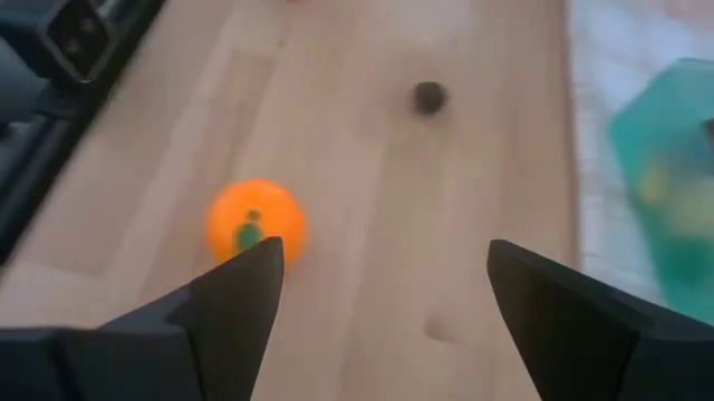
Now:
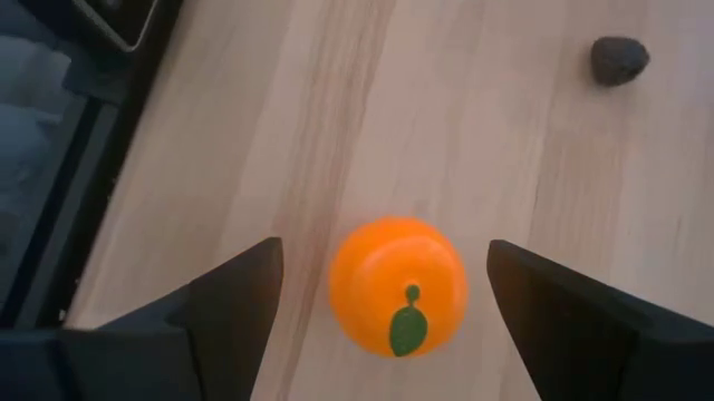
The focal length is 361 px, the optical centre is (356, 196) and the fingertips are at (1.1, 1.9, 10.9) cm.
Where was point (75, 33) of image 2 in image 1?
[50, 73]
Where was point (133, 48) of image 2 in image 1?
[86, 81]
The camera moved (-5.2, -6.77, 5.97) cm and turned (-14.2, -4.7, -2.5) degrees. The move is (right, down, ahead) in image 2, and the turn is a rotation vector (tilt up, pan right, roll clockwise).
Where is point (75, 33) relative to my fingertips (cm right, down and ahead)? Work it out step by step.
Match in image 1: (50, 73)
Lens distortion: small
Corrected for the turn = (50, 73) rotated by (14.2, 4.7, 2.5) degrees = (71, -40)
Parallax in y = -40 - 33 = -73 px
Pixels from centre = -40 - 196 = -236 px
Depth = (focal length * move down - pixels from centre * move ahead) / parallax = (361 * (-6.77) - (-236) * 5.97) / (-73) = (-2443.97 - (-1408.92)) / (-73) = -1035.05 / (-73) = 14.2 cm
Right of the camera: about -11.2 cm
Down from the camera: about -6.5 cm
From the fingertips = (right, down, depth) - fingertips = (-11.2, -6.5, 14.2) - (1.1, 1.9, 10.9) = (-12.3, -8.4, 3.3) cm
Between the fingers? no
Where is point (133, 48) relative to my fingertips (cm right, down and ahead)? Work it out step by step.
Match in image 1: (86, 81)
Lens distortion: small
Corrected for the turn = (86, 81) rotated by (14.2, 4.7, 2.5) degrees = (108, -30)
Parallax in y = -30 - 48 = -78 px
Pixels from centre = -30 - 196 = -226 px
Depth = (focal length * move down - pixels from centre * move ahead) / parallax = (361 * (-6.77) - (-226) * 5.97) / (-78) = (-2443.97 - (-1349.22)) / (-78) = -1094.75 / (-78) = 14.0 cm
Right of the camera: about -8.8 cm
Down from the camera: about -5.8 cm
From the fingertips = (right, down, depth) - fingertips = (-8.8, -5.8, 14.0) - (1.1, 1.9, 10.9) = (-9.9, -7.7, 3.1) cm
Between the fingers? no
